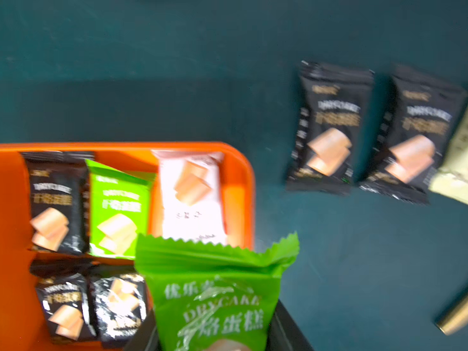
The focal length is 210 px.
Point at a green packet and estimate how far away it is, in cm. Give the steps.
Pixel: (120, 200)
Endpoints: (106, 257), (120, 170)
Size in pixels = sqrt((120 - 106)^2 + (257 - 170)^2) = 88 px
Actual size: about 6.9 cm
Distance = focal length * actual size / size in pixels = 210 * 6.9 / 88 = 16.5 cm
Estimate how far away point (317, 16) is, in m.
0.161
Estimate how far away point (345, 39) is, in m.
0.163
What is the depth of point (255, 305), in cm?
7.3
